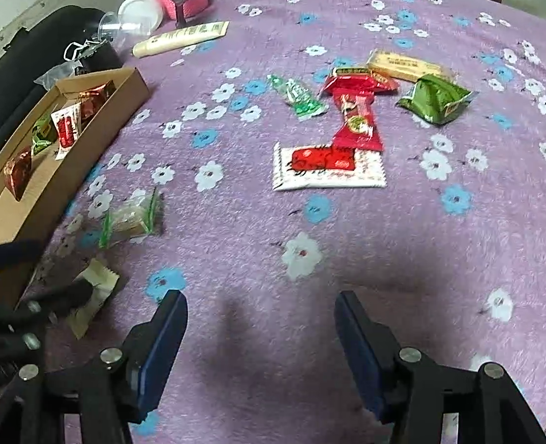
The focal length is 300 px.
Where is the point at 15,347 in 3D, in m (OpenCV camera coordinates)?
(-0.112, 0.057, 0.088)

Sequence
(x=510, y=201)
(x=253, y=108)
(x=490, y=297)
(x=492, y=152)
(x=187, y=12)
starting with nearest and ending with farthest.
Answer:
(x=490, y=297)
(x=510, y=201)
(x=492, y=152)
(x=253, y=108)
(x=187, y=12)

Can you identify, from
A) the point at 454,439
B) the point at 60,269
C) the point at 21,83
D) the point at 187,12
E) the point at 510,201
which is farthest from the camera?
the point at 21,83

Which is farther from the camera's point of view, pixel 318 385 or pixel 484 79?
pixel 484 79

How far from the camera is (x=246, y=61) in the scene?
11.81 inches

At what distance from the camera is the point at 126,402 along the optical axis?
0.201 ft

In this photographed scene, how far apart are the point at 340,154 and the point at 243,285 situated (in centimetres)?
10.3

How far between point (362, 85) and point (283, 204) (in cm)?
12.6

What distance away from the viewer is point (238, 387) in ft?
0.460

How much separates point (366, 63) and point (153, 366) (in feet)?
0.978

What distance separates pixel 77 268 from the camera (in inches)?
7.92

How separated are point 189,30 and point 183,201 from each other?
295mm

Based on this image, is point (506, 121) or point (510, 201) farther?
point (506, 121)

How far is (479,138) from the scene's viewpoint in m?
0.188

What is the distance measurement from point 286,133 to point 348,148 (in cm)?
5.6

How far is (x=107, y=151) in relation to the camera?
0.269m

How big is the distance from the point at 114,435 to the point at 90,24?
166.2 centimetres

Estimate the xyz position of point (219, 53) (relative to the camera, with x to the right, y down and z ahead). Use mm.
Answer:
(-63, -202, 321)

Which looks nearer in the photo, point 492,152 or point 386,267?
point 386,267

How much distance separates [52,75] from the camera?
81.8cm

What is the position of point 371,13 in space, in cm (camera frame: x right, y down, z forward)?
(13.5, -27.6, 31.8)

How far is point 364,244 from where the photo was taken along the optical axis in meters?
0.168

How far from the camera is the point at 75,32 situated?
99.8cm
